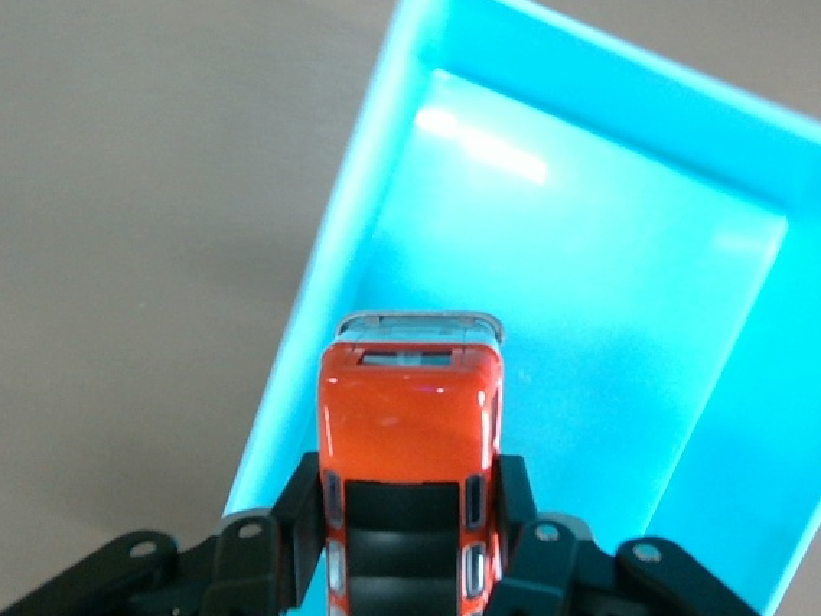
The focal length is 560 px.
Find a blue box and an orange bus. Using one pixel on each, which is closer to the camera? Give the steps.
Blue box: at (688, 251), depth: about 31.8 cm
Orange bus: at (410, 381), depth: about 12.6 cm
Compare the depths: 12.6 < 31.8
Closer to the camera: orange bus
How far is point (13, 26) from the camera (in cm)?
29.4
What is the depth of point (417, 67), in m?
0.26
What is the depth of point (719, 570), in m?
0.27
